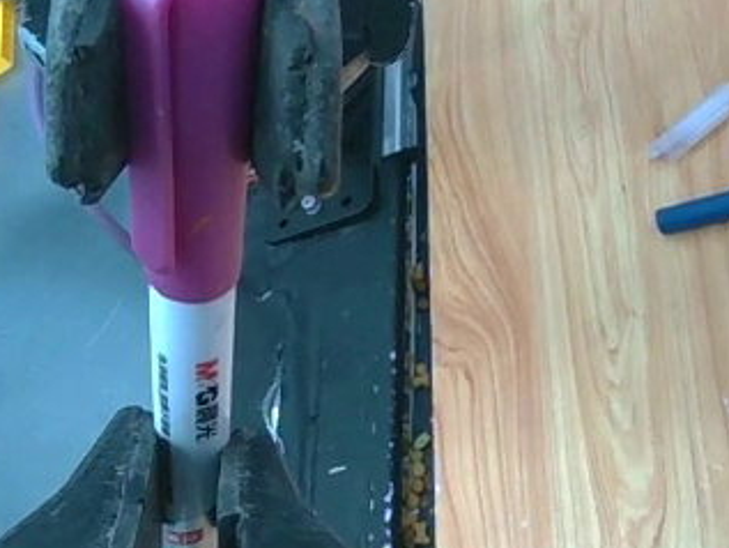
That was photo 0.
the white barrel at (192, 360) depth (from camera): 11.6 cm
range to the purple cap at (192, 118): 9.2 cm
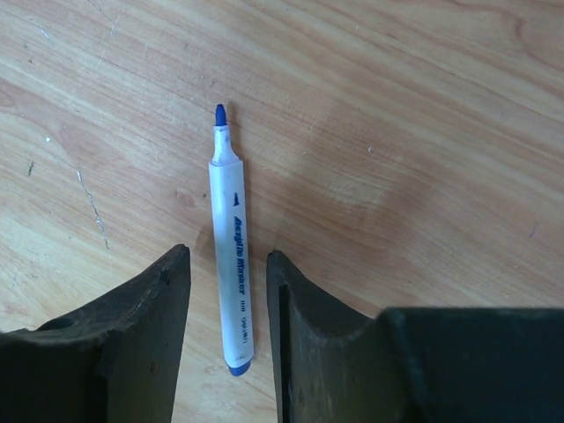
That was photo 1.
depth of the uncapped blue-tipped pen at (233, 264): 14.6 cm
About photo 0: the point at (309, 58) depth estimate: 8.7 cm
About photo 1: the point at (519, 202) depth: 13.4 cm
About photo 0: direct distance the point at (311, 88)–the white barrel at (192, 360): 4.2 cm
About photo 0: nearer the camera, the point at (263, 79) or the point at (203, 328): the point at (263, 79)
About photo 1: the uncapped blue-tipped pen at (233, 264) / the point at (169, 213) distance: 3.4 cm
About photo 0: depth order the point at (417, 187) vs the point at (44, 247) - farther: the point at (44, 247)
